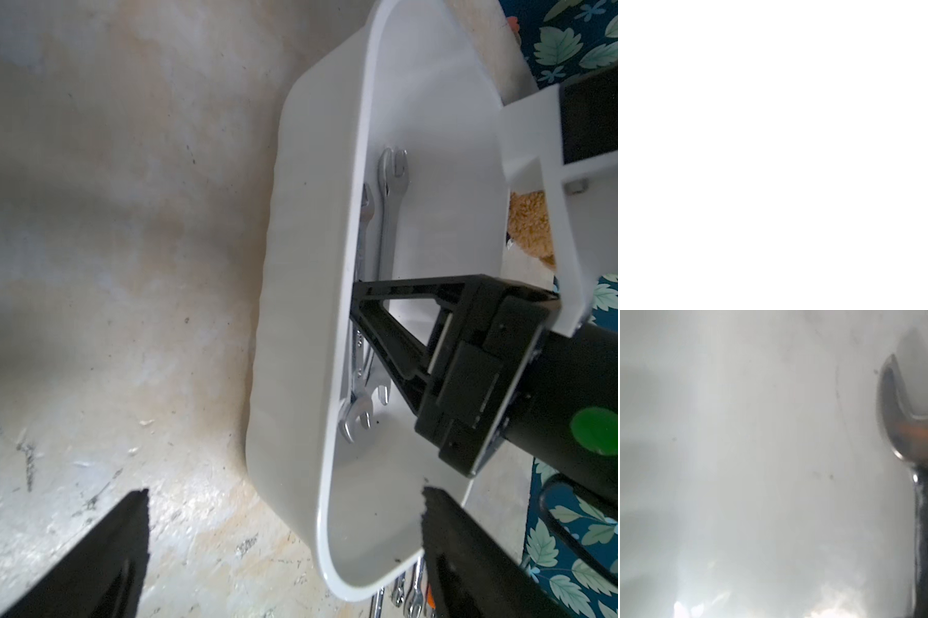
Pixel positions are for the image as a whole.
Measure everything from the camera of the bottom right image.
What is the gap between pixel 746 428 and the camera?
0.336ft

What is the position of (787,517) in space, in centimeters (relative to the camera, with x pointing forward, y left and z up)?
(10.5, -0.4, -1.2)

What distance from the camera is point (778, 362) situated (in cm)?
9.6

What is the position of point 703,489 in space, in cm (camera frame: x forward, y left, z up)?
(11.0, 1.5, -0.5)

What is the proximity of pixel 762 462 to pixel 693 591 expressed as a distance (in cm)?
3.7

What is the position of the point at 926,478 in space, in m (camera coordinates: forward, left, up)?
(0.079, -0.030, -0.003)

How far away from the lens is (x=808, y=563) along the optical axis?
0.11 meters

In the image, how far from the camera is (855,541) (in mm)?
101

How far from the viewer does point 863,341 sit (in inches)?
3.45

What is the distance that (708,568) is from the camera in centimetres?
11.6

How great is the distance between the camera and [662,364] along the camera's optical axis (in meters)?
0.10

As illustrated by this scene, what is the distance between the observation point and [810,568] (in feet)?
0.35

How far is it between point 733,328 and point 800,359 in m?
0.02

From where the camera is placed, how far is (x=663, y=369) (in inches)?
4.11

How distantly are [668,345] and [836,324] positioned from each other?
1.48 inches
